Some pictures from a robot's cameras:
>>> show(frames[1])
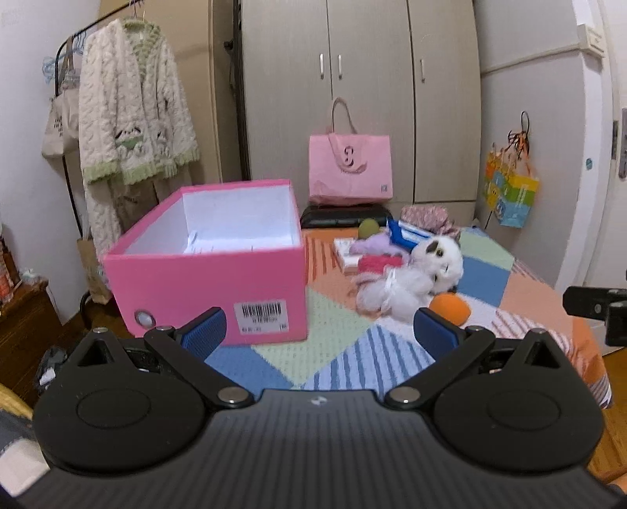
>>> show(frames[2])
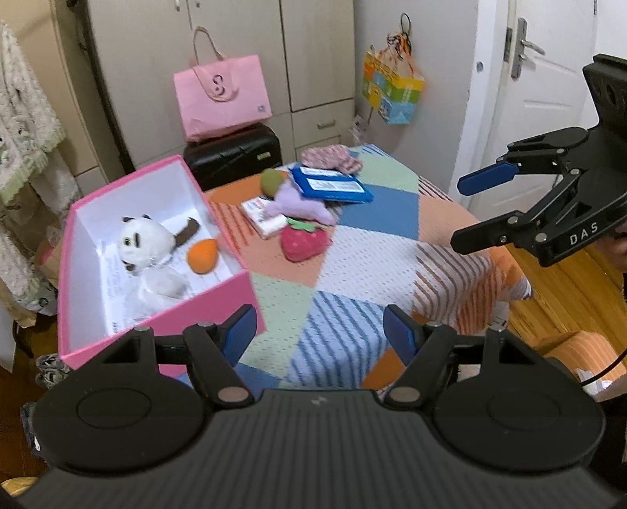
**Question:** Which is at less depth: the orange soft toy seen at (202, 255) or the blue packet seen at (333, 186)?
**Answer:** The orange soft toy

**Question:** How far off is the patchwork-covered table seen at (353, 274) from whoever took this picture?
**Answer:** Approximately 374 millimetres

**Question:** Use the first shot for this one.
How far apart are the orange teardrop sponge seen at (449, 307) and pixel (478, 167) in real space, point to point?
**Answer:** Approximately 1191 millimetres

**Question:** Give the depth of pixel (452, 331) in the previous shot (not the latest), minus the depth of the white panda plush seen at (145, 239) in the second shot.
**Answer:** -250 millimetres

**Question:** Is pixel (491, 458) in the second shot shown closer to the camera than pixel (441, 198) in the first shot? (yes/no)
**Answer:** Yes

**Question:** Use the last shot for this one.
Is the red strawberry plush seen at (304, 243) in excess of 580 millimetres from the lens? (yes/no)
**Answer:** No

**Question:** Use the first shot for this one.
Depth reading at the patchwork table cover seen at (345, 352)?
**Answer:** Approximately 275 millimetres

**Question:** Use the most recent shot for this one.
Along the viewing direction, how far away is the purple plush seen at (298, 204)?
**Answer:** Approximately 425 millimetres

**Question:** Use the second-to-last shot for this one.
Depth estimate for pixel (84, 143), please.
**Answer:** Approximately 659 millimetres

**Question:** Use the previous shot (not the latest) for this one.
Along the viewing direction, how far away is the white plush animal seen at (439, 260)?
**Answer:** Approximately 334 millimetres

